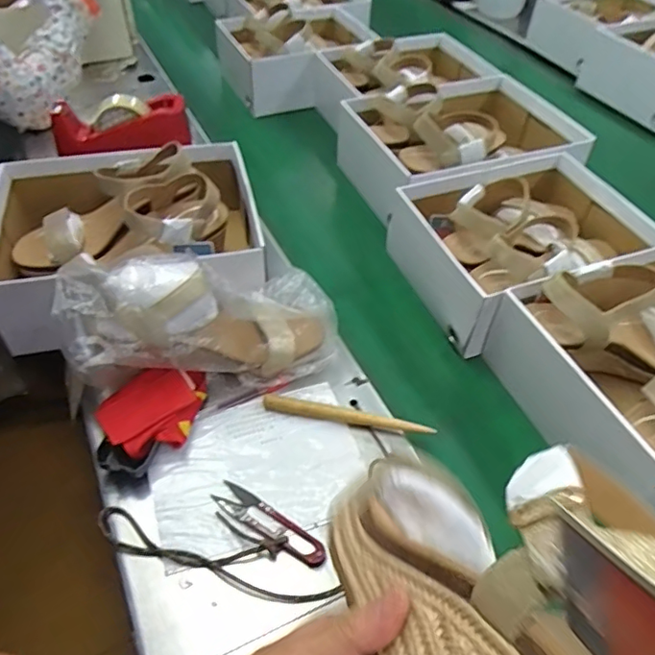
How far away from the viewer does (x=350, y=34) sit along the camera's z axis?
1.196 meters

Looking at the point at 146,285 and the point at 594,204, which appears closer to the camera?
the point at 146,285

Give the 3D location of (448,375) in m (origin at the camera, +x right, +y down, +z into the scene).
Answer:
(0.140, 0.055, 0.643)

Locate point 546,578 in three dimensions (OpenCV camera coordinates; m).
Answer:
(0.074, 0.084, 0.185)

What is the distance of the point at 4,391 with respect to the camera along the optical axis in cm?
142.2

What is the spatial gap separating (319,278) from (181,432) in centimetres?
28.6

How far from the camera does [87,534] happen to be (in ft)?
4.908

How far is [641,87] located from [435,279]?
0.696 meters

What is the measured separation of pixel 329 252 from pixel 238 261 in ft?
0.757

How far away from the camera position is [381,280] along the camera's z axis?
0.781 meters

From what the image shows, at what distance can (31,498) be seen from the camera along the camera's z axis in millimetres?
1500

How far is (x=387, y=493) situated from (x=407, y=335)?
395mm

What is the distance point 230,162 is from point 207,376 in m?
0.334

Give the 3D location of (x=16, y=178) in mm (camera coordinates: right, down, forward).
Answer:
(-408, -196, 721)

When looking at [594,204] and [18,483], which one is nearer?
[594,204]

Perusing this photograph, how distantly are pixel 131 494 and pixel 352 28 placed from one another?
3.505ft

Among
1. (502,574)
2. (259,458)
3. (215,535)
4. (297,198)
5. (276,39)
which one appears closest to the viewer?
(502,574)

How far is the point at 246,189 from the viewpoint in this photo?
663 mm

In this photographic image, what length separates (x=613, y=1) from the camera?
1.323 m

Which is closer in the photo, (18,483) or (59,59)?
(59,59)

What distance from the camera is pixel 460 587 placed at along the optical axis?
0.223m

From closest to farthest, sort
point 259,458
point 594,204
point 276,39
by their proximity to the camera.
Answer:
point 259,458 < point 594,204 < point 276,39

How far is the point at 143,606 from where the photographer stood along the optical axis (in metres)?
0.451
